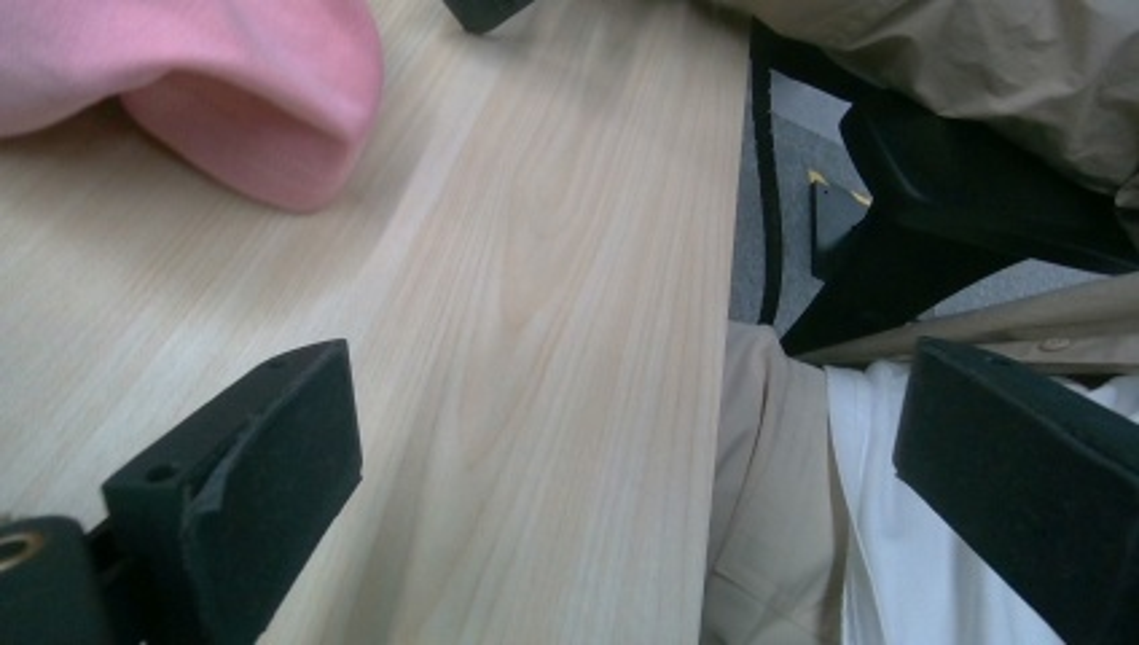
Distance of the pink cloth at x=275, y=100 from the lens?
129 mm.
